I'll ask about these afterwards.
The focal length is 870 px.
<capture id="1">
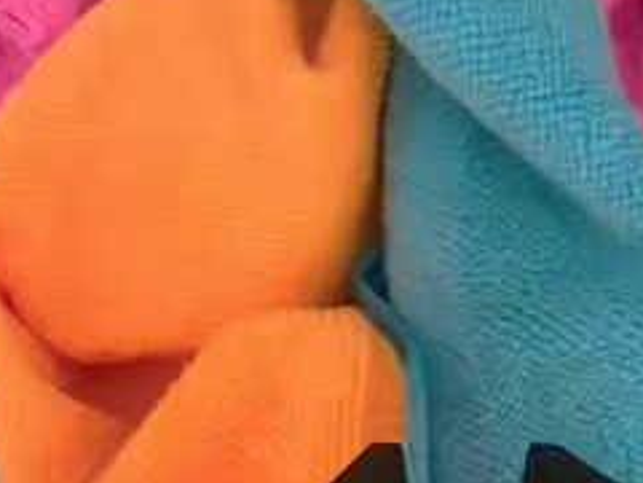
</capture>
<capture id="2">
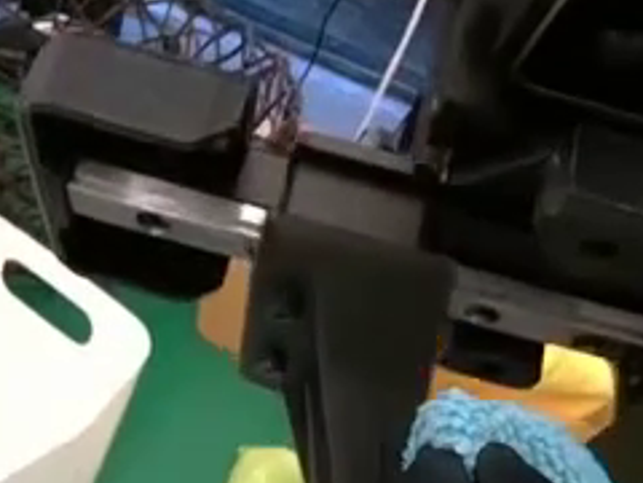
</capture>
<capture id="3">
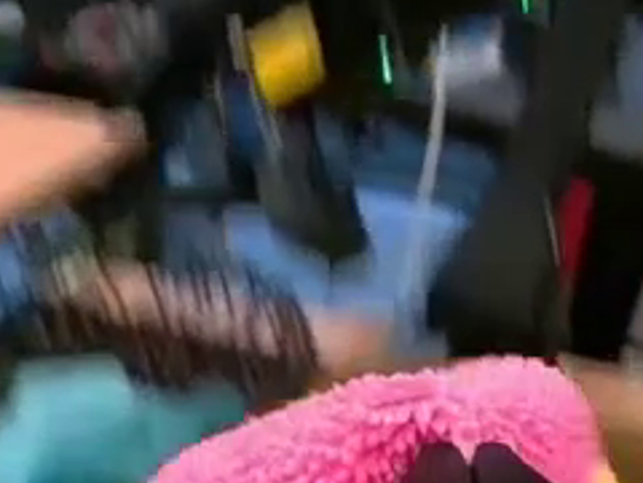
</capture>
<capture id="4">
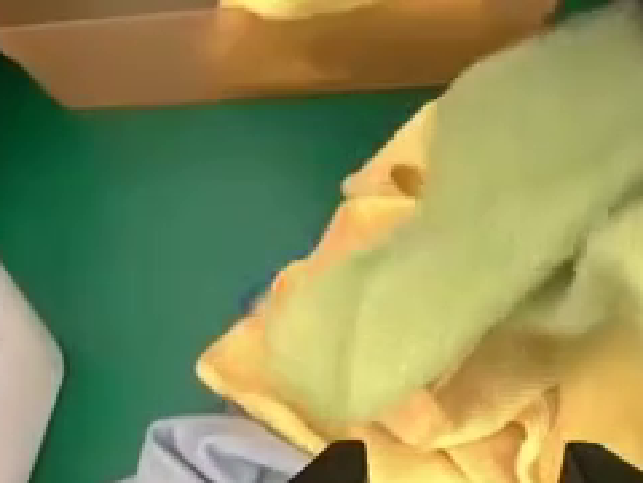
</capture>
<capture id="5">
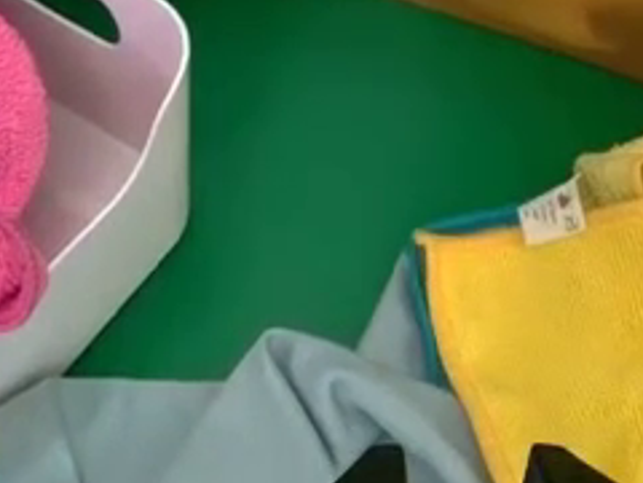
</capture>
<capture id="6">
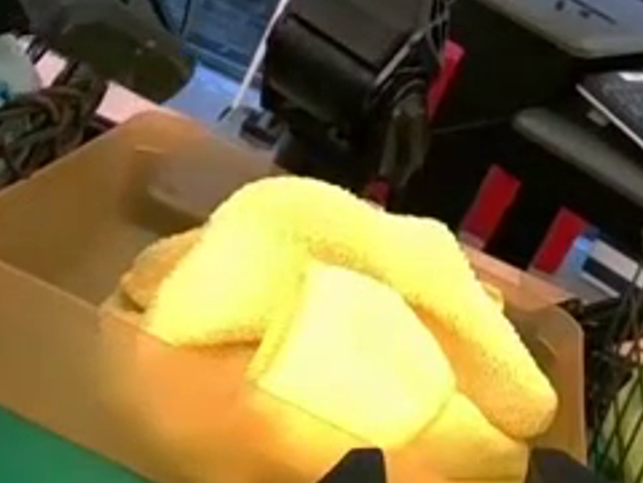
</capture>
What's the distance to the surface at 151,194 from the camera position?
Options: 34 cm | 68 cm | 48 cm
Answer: 48 cm
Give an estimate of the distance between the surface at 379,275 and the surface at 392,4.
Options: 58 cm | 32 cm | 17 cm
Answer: 17 cm
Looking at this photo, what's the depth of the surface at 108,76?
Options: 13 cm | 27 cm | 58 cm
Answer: 27 cm
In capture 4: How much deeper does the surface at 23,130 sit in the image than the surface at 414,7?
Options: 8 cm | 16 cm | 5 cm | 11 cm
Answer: 8 cm
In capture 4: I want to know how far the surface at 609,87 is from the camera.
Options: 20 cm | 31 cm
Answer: 20 cm
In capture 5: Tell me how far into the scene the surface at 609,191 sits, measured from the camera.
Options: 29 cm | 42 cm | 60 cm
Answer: 29 cm
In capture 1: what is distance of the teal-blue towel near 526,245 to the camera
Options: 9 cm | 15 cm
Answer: 15 cm
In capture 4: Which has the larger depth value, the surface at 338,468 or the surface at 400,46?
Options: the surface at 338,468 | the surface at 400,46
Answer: the surface at 400,46
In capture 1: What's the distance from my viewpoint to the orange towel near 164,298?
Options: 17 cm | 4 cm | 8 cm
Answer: 17 cm
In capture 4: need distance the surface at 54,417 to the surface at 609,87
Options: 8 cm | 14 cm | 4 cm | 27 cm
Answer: 27 cm
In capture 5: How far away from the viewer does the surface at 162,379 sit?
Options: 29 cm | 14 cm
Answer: 29 cm
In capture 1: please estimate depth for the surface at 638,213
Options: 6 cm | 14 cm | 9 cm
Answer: 14 cm
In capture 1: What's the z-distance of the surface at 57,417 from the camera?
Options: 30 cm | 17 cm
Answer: 17 cm
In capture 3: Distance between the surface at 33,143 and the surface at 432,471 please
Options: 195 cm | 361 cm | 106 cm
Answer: 106 cm
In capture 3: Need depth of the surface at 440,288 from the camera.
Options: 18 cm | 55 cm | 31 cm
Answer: 55 cm
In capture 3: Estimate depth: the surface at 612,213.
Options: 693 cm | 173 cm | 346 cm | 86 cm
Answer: 86 cm
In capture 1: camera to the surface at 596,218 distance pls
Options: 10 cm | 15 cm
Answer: 15 cm
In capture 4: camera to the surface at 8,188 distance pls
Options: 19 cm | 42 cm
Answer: 42 cm
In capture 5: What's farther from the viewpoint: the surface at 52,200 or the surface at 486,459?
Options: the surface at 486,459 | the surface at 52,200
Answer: the surface at 52,200
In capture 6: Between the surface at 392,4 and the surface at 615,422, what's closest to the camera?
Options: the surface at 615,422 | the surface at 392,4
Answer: the surface at 615,422
